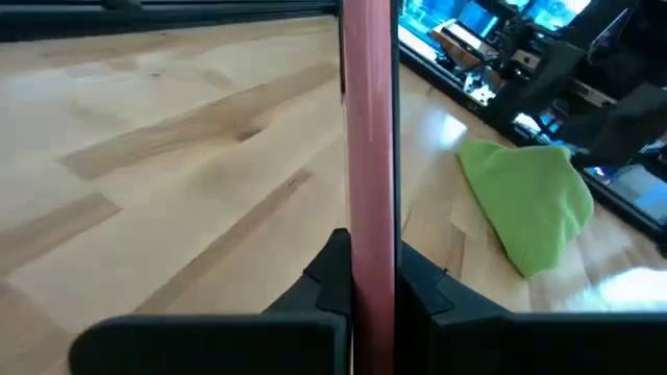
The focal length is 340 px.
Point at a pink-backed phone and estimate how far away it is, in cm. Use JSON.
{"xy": [373, 79], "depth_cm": 6.5}
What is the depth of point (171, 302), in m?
0.15
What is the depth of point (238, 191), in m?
0.22
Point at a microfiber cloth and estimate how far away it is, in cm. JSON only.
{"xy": [526, 182], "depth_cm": 34.6}
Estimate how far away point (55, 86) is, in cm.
21.1
